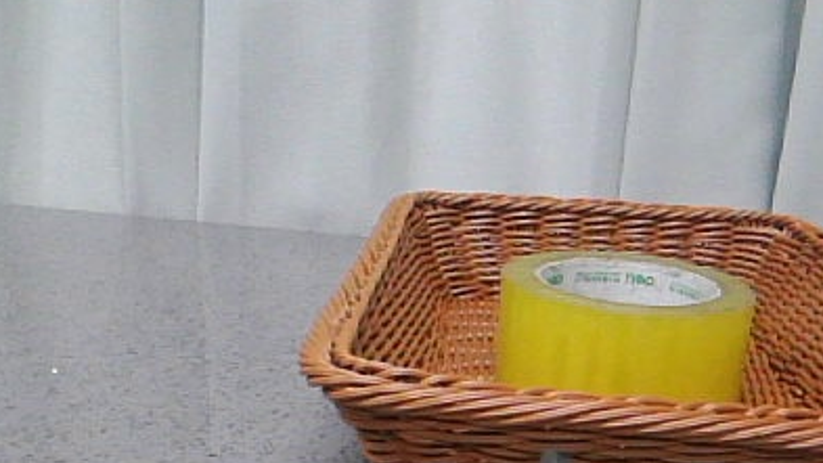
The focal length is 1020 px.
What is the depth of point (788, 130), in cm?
74.8
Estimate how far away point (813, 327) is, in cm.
50.1
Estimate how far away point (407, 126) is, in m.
0.761
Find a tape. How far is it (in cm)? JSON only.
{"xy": [610, 323], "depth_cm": 40.0}
